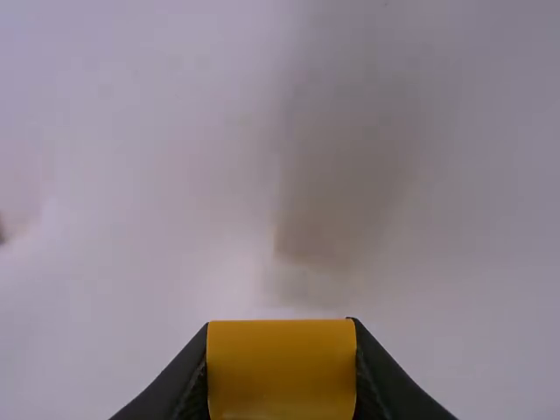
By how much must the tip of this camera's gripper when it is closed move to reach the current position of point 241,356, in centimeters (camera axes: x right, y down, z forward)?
(-0.9, -0.5, -2.3)

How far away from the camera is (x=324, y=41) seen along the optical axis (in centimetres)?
9.1

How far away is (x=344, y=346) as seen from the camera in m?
0.07

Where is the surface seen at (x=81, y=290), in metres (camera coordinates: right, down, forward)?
(-0.100, 0.038, 0.170)

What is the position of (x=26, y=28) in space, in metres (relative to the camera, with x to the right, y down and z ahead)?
(-0.075, -0.055, 0.101)

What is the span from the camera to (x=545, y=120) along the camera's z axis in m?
0.09

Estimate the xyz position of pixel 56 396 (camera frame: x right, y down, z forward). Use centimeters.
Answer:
(-16.0, 13.0, 24.3)

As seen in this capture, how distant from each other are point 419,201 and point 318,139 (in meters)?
0.04

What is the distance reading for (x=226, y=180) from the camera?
0.12 m

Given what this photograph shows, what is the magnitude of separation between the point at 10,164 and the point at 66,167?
0.02m

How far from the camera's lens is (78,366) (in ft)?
0.71

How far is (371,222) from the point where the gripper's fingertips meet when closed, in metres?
0.05

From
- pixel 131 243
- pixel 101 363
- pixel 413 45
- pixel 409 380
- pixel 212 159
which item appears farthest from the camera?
pixel 101 363

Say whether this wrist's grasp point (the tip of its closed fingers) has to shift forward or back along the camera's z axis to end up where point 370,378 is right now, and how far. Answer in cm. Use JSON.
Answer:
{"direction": "back", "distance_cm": 2.8}

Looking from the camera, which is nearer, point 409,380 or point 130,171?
point 409,380

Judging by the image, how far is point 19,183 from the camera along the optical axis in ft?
0.44

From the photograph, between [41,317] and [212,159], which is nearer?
[212,159]

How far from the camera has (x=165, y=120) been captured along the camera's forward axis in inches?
4.36

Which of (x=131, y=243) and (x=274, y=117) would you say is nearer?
(x=274, y=117)

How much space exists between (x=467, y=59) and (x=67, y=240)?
0.16 m

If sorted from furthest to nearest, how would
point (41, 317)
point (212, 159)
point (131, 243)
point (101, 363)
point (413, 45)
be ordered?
point (101, 363)
point (41, 317)
point (131, 243)
point (212, 159)
point (413, 45)

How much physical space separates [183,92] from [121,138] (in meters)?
0.03

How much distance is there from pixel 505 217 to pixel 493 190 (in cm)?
1.2

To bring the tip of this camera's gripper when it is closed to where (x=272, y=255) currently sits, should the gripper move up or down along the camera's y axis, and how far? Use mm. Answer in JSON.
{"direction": "up", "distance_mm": 19}

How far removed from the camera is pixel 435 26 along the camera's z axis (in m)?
0.09

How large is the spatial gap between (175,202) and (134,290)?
0.06 m

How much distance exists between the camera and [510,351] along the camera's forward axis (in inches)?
5.83
